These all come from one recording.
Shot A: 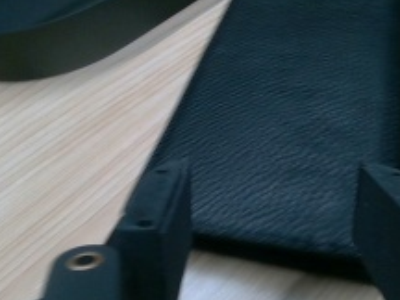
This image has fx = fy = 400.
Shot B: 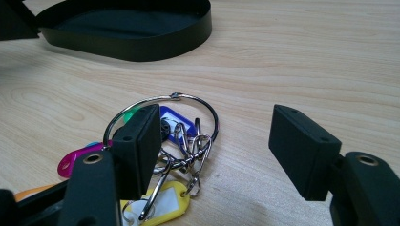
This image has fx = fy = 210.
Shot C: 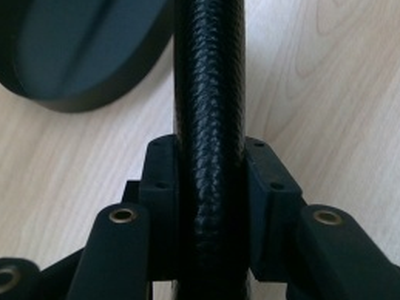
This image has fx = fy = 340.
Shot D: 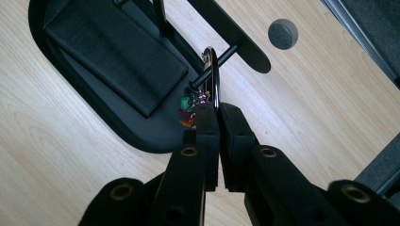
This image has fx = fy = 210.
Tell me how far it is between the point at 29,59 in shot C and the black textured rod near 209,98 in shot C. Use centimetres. I get 23.8 centimeters.
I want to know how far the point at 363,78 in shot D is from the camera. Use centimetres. That's 33.7 centimeters.
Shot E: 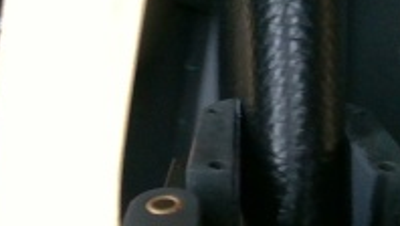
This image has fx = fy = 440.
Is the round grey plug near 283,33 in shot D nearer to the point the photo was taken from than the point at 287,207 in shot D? no
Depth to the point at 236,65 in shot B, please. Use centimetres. Approximately 22.4 centimeters.
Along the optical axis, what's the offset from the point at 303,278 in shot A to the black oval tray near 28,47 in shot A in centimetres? The gap is 9.0 centimeters.
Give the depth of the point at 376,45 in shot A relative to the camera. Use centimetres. I'd estimate 18.0 centimeters.
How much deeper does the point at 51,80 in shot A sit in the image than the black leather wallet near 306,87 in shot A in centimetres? About 6.6 centimeters further away.
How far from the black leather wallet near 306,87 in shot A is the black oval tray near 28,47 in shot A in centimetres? ~14.7 centimeters
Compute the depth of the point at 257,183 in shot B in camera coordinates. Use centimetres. The point at 257,183 in shot B sits about 13.1 centimeters away.
